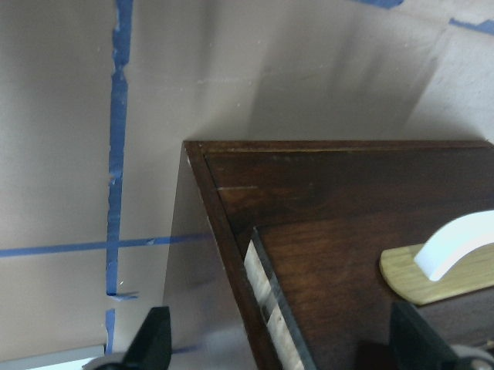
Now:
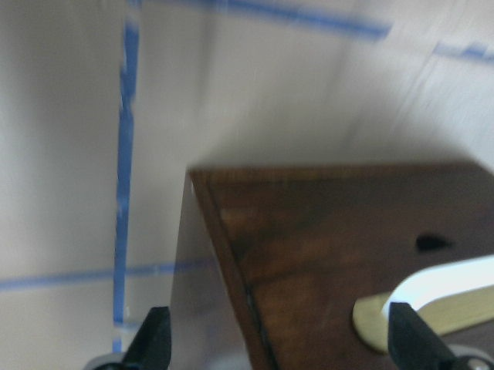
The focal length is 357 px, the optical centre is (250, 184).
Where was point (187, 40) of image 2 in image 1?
out of view
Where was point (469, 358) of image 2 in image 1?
on the gripper
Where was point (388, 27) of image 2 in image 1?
out of view
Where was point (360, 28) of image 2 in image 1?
out of view
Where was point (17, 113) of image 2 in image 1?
out of view
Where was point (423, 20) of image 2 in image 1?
out of view
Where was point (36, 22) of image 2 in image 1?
out of view
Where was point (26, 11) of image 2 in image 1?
out of view
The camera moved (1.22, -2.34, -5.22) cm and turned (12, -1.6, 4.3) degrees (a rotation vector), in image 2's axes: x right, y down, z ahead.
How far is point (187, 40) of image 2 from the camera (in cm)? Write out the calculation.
In image 1: out of view, so can't triangulate
Depth by eye: about 23.1 cm
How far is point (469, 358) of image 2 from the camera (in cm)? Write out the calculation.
In image 1: it moves with the camera, so can't triangulate
Depth by eye: about 10.3 cm
